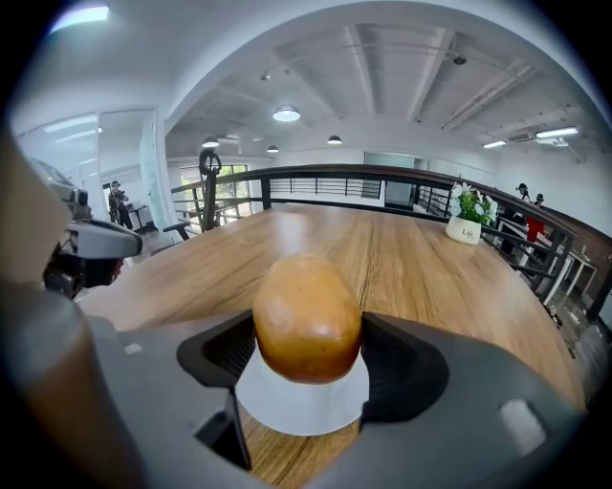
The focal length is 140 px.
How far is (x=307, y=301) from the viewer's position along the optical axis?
69 millimetres

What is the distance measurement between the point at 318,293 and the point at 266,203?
44.80 inches

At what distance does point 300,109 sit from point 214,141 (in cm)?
299.5

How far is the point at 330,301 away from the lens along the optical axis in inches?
2.73

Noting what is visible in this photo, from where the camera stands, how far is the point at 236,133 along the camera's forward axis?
4115 millimetres

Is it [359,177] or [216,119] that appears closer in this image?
[359,177]

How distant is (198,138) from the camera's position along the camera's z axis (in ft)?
11.68

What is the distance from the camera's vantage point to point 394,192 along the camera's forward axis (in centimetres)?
503.6

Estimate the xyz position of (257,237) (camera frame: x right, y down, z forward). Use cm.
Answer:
(-14.5, -1.4, 40.1)

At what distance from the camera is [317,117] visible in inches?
171.17

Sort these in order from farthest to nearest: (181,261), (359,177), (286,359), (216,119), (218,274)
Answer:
(216,119) > (359,177) > (181,261) > (218,274) > (286,359)

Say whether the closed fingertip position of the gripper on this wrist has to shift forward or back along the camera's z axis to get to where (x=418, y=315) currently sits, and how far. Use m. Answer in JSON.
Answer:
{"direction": "forward", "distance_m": 0.052}

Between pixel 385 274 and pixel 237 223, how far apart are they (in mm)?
510

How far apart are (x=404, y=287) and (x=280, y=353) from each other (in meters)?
0.23

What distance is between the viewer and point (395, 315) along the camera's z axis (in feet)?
0.54

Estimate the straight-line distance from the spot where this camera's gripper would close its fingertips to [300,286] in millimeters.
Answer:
43

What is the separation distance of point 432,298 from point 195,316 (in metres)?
0.36

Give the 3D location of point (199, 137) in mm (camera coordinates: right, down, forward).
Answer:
(-3714, -3602, 3556)

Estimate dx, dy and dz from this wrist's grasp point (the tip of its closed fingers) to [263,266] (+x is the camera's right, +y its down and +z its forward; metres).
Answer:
(-0.081, -0.004, 0.167)

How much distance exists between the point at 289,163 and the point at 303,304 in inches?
279.82

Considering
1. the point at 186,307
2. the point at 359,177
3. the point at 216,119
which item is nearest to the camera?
the point at 186,307

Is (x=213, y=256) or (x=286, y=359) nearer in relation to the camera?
(x=286, y=359)

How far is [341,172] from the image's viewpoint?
2.438 ft

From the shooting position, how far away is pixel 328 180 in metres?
5.95

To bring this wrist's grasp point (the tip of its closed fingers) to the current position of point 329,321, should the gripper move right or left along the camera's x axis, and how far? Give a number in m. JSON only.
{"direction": "right", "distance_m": 0.017}

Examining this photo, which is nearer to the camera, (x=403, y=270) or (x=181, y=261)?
(x=403, y=270)

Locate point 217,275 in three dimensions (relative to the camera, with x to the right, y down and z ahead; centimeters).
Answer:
(-17.3, 6.4, 24.5)
